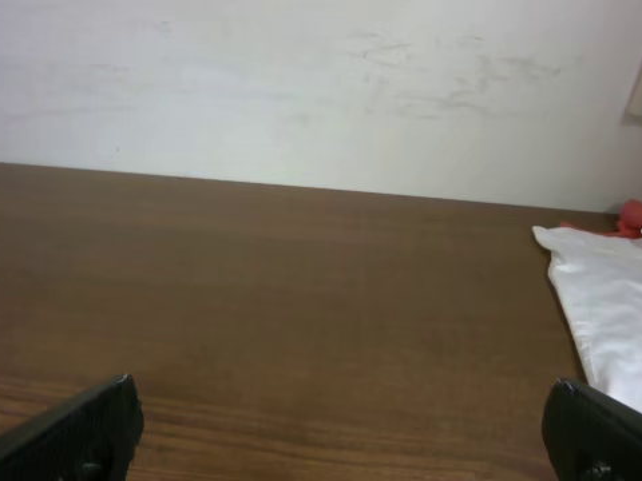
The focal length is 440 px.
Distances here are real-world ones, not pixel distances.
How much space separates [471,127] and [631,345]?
329mm

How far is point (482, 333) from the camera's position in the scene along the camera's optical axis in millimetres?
373

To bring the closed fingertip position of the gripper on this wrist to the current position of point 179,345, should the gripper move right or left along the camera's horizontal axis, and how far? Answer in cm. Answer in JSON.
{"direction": "left", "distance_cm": 11.6}

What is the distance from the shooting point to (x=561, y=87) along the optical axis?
1.743 ft

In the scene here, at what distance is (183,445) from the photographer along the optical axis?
10.75 inches

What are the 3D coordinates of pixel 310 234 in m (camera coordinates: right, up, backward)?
(-0.011, 0.007, -0.513)

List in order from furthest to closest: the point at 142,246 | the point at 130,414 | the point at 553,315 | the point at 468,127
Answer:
1. the point at 468,127
2. the point at 142,246
3. the point at 553,315
4. the point at 130,414

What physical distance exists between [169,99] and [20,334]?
1.174ft

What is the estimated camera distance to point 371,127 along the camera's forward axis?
0.585m

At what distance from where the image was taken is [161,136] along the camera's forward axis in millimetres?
619

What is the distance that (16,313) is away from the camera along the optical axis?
14.81 inches

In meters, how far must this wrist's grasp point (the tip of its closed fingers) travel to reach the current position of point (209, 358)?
0.265

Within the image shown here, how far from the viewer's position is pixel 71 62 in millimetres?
580

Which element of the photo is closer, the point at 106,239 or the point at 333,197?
the point at 106,239

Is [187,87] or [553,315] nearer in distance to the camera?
[553,315]

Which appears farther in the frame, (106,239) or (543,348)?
(106,239)

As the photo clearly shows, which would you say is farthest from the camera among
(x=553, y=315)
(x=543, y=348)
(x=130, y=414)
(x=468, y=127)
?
(x=468, y=127)

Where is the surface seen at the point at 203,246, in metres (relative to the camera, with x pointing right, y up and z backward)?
(-0.127, -0.007, -0.483)

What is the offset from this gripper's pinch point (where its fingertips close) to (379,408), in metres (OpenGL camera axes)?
(0.036, -0.083, -0.206)

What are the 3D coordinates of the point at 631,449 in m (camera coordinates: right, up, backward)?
(0.049, -0.033, -0.066)

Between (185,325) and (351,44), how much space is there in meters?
0.388

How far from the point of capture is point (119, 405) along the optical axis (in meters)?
0.088

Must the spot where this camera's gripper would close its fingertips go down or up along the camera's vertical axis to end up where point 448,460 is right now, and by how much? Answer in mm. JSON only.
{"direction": "down", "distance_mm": 104}

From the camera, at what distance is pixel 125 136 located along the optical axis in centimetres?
62.4

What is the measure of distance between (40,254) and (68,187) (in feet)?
0.580

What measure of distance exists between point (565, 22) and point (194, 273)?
1.673 feet

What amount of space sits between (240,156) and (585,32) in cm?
46.7
